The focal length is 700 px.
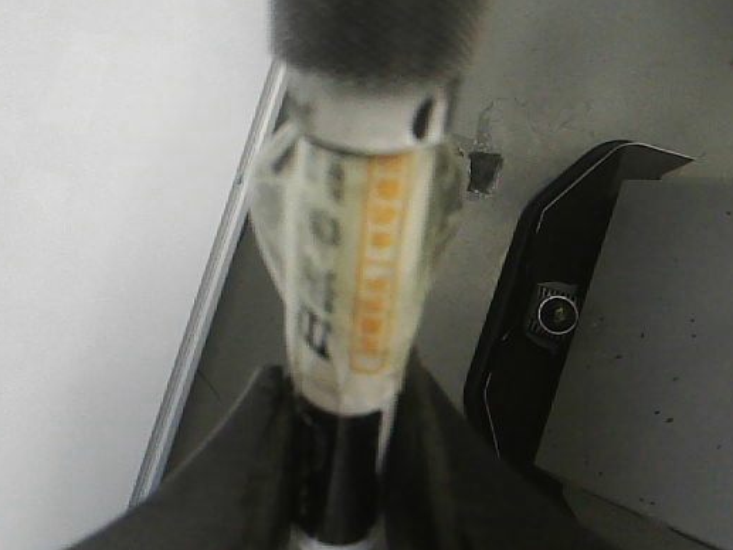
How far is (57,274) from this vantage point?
339 mm

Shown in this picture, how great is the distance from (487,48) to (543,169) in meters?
0.193

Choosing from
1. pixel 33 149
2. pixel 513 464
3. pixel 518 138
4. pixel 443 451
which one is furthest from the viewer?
pixel 518 138

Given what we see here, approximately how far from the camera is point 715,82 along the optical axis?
991 millimetres

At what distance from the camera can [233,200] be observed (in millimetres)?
421

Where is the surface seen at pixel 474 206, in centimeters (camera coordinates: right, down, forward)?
(15.4, -9.9, 100.4)

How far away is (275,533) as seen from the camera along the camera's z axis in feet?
0.302

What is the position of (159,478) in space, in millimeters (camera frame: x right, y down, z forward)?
(-126, 123, 426)

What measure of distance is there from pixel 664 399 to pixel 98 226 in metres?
0.515

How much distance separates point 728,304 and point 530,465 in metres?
0.341

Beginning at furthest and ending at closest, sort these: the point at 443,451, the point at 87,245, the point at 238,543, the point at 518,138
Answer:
the point at 518,138 > the point at 87,245 > the point at 443,451 > the point at 238,543

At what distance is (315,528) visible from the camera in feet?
0.378

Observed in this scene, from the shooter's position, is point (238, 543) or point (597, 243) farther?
point (597, 243)

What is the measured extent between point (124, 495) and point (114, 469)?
0.021 m

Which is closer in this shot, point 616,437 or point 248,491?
point 248,491

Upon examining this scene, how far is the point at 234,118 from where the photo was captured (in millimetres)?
408

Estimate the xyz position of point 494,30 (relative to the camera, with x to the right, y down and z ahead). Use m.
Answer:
(0.183, -0.353, 1.011)

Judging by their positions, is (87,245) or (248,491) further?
(87,245)

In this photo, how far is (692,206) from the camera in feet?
2.284

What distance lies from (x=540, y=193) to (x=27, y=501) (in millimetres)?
792

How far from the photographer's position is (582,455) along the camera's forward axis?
2.410 feet

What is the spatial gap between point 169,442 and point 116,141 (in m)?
0.187

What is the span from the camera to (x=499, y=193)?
3.292ft
